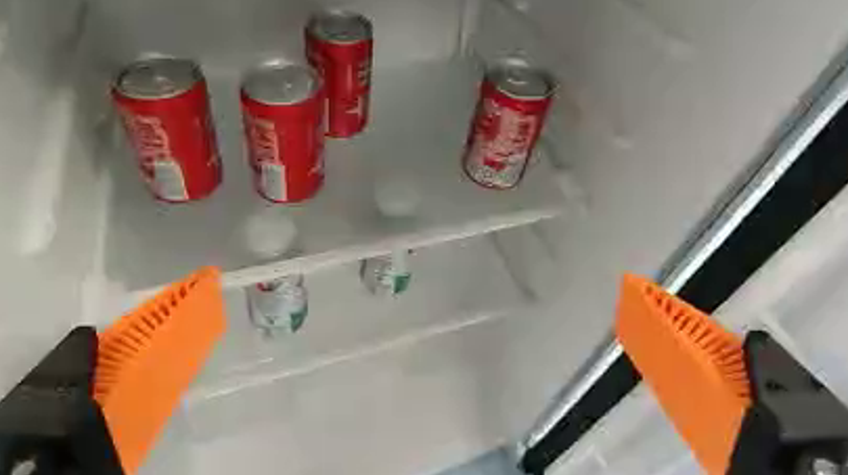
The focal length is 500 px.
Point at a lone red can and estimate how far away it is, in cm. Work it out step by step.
Pixel: (509, 124)
Endpoints: (484, 188), (526, 62)
Span in the image = sqrt((526 - 484)^2 + (188 - 62)^2) = 133 px
Actual span ≈ 11.1 cm
Depth = focal length * actual span / span in the image = 500 * 11.1 / 133 = 41.7 cm
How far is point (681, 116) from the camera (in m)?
0.340
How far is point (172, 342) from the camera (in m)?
0.143
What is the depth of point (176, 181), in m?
0.373
